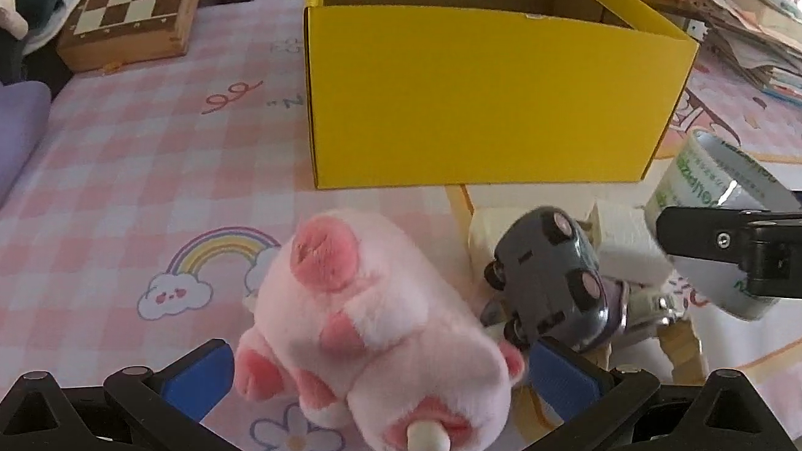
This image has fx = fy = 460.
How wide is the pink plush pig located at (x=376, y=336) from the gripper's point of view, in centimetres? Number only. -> 6.6
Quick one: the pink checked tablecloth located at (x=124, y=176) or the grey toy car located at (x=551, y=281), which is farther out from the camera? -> pink checked tablecloth
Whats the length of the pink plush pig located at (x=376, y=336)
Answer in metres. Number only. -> 0.098
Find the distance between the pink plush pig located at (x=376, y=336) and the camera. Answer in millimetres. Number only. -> 141
